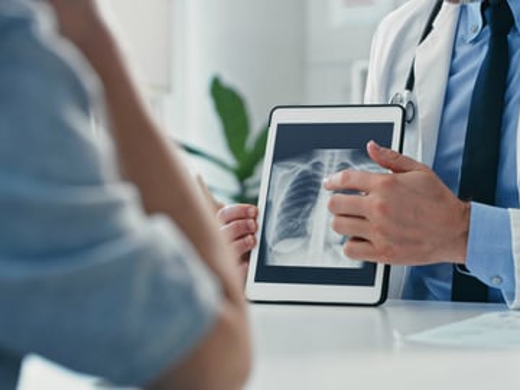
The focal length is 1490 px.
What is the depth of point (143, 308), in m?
0.935
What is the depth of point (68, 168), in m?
0.926
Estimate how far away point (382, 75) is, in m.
2.073
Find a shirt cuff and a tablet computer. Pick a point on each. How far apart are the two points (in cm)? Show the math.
Shirt cuff: at (491, 249), depth ≈ 168.3 cm
Tablet computer: at (305, 210), depth ≈ 172.2 cm
Difference across the image ≈ 21.6 cm
Depth difference = 172.2 - 168.3 = 3.9 cm
Total distance = sqrt(difference across the image^2 + depth difference^2) = sqrt(21.6^2 + 3.9^2) = 21.9 cm
